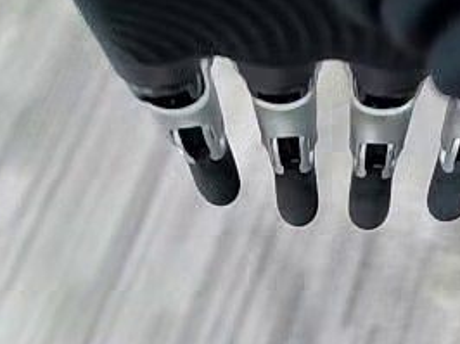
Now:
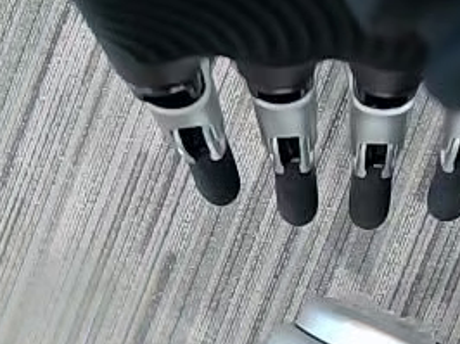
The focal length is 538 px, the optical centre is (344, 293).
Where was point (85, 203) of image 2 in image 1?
[13, 333]
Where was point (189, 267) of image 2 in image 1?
out of view
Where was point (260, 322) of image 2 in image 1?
out of view
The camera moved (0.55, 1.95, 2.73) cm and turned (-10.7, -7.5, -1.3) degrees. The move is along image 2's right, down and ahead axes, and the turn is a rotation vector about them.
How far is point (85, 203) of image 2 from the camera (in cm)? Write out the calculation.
Same point in image 1: (13, 333)
Lens distortion: small
Without the rotation = (13, 333) rotated by (10.7, 7.5, 1.3) degrees = (103, 226)
Disparity in y = 226 − 203 = 23 px
Pixels from centre = 226 − 293 = -67 px
Depth = (focal length × move down − pixels from centre × move ahead) ÷ disparity = (538 × 1.95 − (-67) × 2.73) ÷ 23 = (1049.1 − (-182.91)) ÷ 23 = 1232.01 ÷ 23 = 53.6 cm
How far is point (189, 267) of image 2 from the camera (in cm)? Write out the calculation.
Same point in image 1: out of view, so can't triangulate
Depth ≈ 54.9 cm
